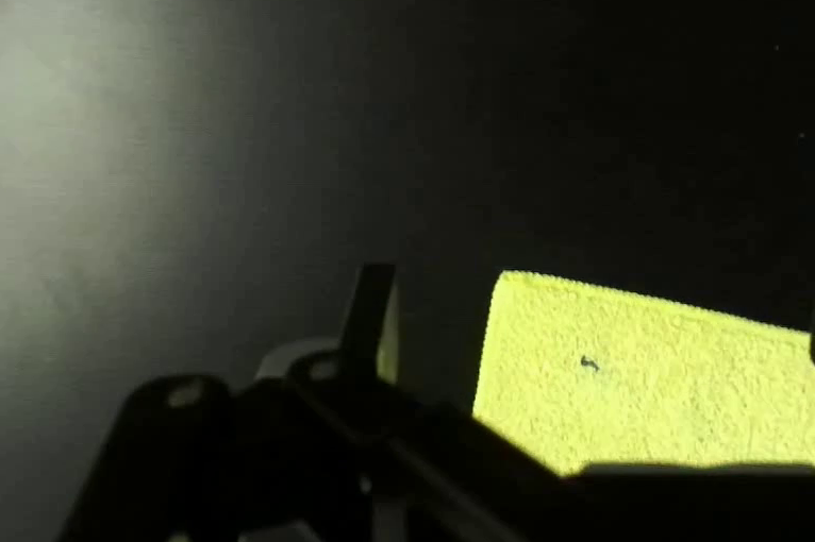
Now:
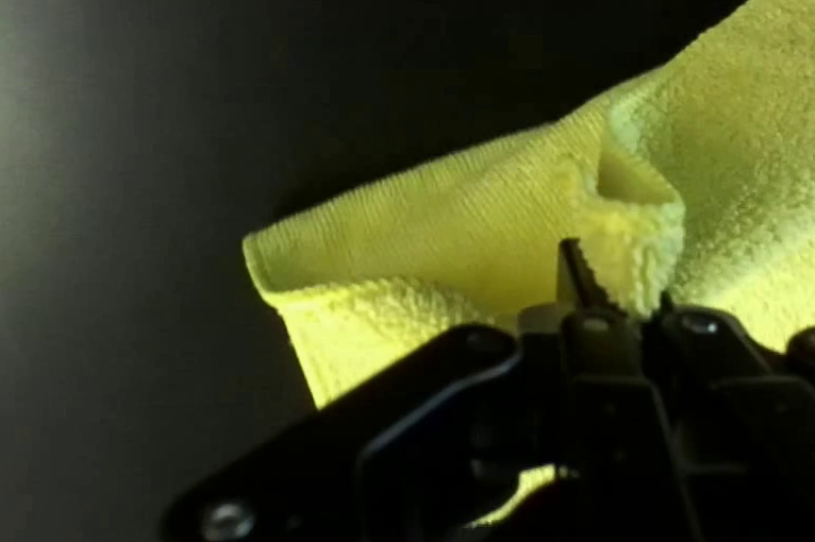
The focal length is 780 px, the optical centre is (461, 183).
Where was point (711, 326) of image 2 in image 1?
on the gripper
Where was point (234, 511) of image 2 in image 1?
on the gripper
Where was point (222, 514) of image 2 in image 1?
on the gripper
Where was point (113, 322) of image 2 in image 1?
out of view
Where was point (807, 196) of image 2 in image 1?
out of view
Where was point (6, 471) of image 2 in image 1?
out of view
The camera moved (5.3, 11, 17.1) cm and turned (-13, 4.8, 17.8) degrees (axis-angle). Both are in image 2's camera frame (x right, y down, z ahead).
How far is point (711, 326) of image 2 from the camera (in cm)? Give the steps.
In image 1: it moves with the camera, so can't triangulate
Estimated depth ≈ 12.7 cm
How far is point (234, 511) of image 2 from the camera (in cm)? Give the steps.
In image 1: it moves with the camera, so can't triangulate
Estimated depth ≈ 8.6 cm
